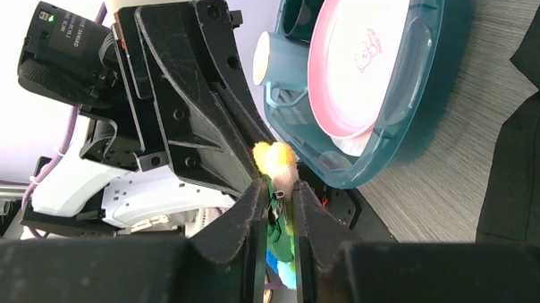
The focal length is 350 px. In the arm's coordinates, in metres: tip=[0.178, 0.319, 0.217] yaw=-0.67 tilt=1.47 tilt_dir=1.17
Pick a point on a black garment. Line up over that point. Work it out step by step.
Black garment: pixel (527, 205)
Going straight down, the gripper lands: right of the image
Gap right in the image ≈ -0.024 m
Gap up in the image ≈ 0.016 m
Image right, in the arm's axes = (cos(yaw), sin(yaw)) = (cos(-0.67), sin(-0.67)) = (0.784, -0.621)
Image up, in the arm's axes = (-sin(yaw), cos(yaw)) = (0.621, 0.784)
Move = gap right × image right + gap up × image up = -0.024 × (0.784, -0.621) + 0.016 × (0.621, 0.784) = (-0.009, 0.027) m
Target = tip + move = (0.178, 0.319) + (-0.009, 0.027) = (0.169, 0.346) m
Length of the move = √((-0.009)² + 0.027²) = 0.028 m
Lined up already (within 0.02 m)? 0.028 ≥ 0.02, so no
